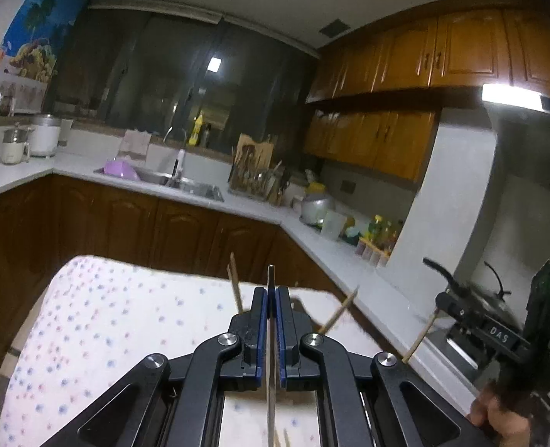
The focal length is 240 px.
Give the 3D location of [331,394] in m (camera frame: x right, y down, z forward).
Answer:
(0.015, 0.045, 0.050)

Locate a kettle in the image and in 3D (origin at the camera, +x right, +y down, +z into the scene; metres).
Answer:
[316, 208], at (0.259, -0.096, 1.461)

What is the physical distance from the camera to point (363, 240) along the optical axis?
1246 millimetres

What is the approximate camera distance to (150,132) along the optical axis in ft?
5.28

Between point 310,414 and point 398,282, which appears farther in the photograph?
point 398,282

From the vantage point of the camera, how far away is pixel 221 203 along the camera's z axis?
1.32 meters

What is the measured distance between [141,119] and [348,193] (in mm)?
1743

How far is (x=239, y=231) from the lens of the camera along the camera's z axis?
1.38 meters

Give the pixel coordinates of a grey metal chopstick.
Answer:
(271, 366)

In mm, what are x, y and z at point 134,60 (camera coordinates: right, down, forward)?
(-1143, -1367, 1364)

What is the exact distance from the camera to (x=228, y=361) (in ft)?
0.22

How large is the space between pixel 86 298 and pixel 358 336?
685mm

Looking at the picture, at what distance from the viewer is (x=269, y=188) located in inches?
69.47

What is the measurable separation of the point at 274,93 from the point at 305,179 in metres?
0.81

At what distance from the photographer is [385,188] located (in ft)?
4.71

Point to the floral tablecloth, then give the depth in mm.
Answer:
[106,327], 327 mm

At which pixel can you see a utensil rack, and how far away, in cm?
[258, 177], 168.3 cm

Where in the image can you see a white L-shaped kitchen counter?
[241,204]

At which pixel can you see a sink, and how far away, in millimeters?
(187, 183), 1561 millimeters

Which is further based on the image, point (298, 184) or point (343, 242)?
point (298, 184)

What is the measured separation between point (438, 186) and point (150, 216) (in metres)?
1.42

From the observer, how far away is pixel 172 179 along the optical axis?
4.928 feet

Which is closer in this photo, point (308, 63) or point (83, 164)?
point (83, 164)
